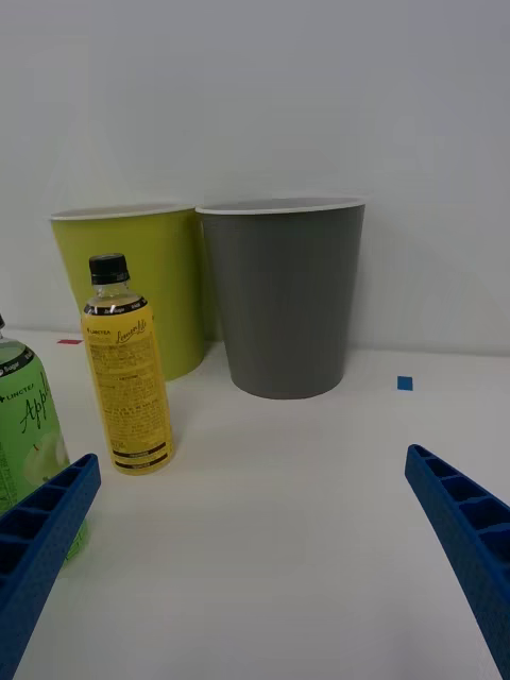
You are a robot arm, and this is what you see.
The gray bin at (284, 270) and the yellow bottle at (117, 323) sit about 18.4 cm from each other.
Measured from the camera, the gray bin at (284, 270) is 44.1 cm away.
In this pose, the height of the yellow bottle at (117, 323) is 20.1 cm.
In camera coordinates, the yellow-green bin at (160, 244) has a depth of 49.8 cm.
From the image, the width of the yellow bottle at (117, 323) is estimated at 5.8 cm.
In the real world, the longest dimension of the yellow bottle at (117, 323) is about 20.5 cm.
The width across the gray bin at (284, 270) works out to 15.8 cm.
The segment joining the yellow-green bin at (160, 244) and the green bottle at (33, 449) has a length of 29.5 cm.
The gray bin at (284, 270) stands 22.6 cm high.
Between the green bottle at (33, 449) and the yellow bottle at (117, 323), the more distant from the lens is the yellow bottle.
